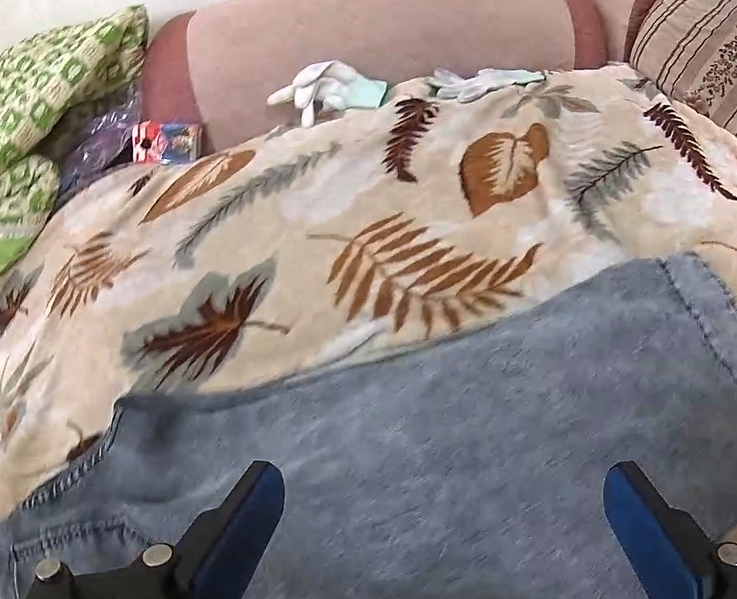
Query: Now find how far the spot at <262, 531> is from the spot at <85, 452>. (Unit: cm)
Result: Around 24.2 centimeters.
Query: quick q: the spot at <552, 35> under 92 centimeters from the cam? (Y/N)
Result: Y
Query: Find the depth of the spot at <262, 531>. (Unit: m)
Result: 0.093 meters, roughly.
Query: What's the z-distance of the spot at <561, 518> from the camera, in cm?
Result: It's 16.6 centimeters away.
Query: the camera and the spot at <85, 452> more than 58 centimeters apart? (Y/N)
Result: N
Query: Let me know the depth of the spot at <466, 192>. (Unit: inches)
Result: 15.1 inches or so.
